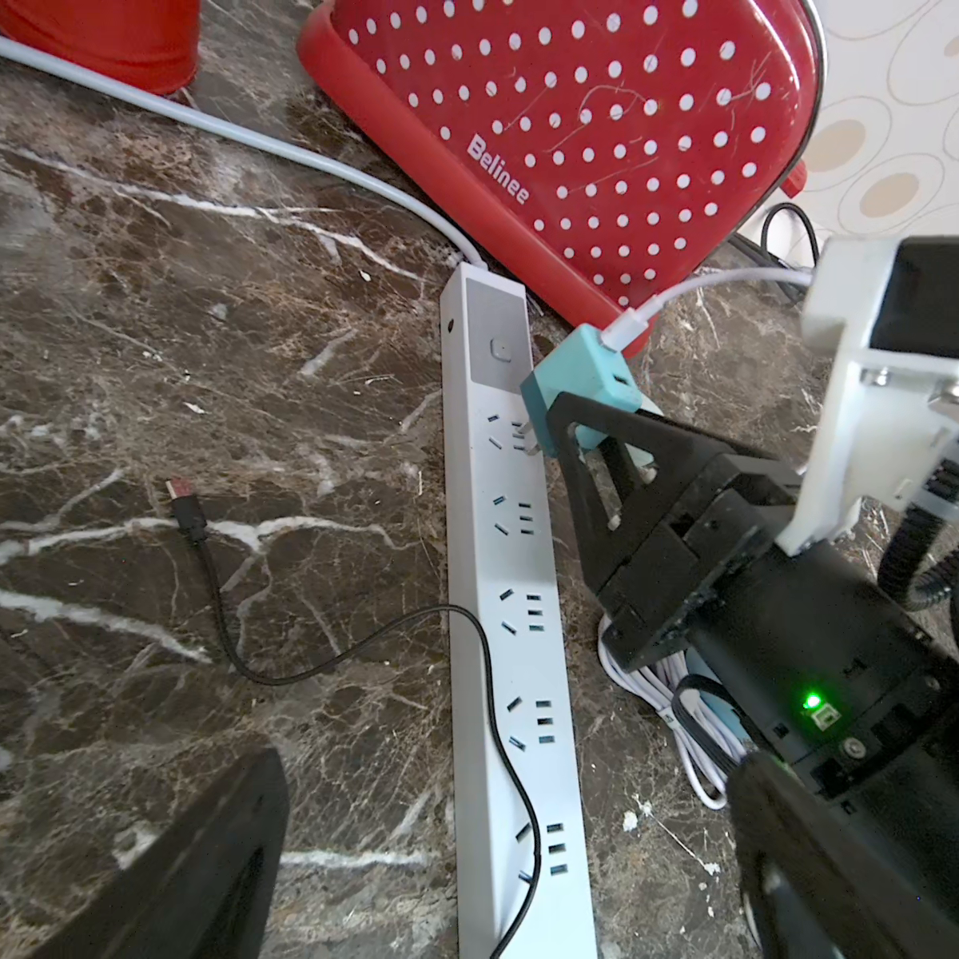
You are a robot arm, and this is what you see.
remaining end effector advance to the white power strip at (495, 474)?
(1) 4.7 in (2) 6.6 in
2

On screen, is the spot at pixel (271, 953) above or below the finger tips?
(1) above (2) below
2

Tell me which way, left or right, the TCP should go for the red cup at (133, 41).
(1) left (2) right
1

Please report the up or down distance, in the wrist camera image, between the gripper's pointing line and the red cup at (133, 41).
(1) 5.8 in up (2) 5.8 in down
1

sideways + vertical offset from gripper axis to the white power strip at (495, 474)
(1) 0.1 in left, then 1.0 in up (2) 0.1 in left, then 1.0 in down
2

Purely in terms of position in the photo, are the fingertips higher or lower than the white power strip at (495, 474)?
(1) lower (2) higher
1

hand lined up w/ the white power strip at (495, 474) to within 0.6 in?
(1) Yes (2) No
2

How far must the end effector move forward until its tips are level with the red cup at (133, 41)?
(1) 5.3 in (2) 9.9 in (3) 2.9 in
2

